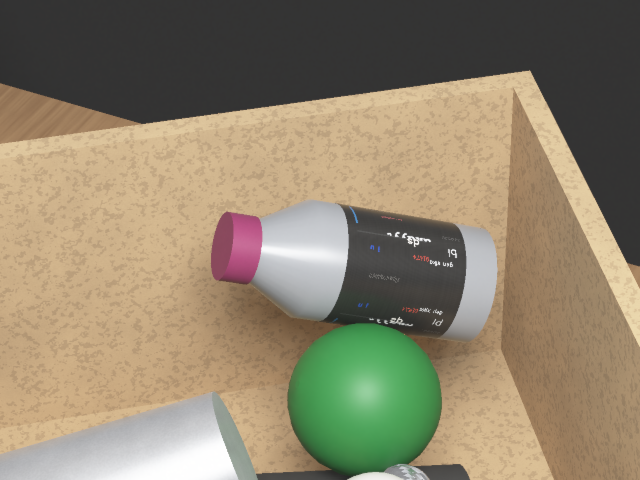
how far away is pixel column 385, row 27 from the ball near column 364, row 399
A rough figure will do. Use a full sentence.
As the crow flies, the ball near column 364, row 399 to pixel column 385, row 27 is 1.73 m.
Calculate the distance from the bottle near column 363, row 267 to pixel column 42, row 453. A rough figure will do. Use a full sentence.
Measured in 3D, the distance from the bottle near column 363, row 267 to pixel column 42, row 453 is 0.19 m.
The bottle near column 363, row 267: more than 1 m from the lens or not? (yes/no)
no
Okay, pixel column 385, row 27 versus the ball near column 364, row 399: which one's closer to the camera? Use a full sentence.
Between the ball near column 364, row 399 and pixel column 385, row 27, the nearer to the camera turns out to be the ball near column 364, row 399.
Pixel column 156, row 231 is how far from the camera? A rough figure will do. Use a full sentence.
Looking through the camera, pixel column 156, row 231 is about 0.95 m away.
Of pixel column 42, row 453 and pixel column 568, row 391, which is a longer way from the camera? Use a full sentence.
In this photo, of pixel column 42, row 453 and pixel column 568, row 391, the more distant one is pixel column 568, row 391.
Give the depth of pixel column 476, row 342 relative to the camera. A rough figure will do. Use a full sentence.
In camera coordinates, pixel column 476, row 342 has a depth of 1.04 m.
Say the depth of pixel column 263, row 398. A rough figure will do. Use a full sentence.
The camera is separated from pixel column 263, row 398 by 1.02 m.
